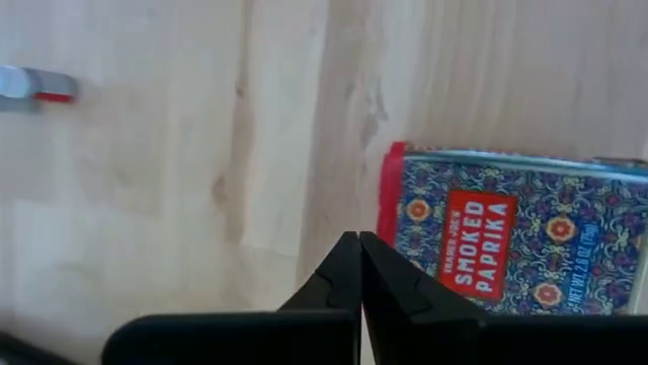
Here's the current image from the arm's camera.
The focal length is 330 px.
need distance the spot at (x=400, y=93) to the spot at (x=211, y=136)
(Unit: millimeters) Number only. 108
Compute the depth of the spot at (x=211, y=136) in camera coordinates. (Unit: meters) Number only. 0.188
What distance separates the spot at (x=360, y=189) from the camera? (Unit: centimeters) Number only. 16.5
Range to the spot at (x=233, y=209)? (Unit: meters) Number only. 0.191
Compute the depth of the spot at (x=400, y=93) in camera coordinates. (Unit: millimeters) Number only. 152
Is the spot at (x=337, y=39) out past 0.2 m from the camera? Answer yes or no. no
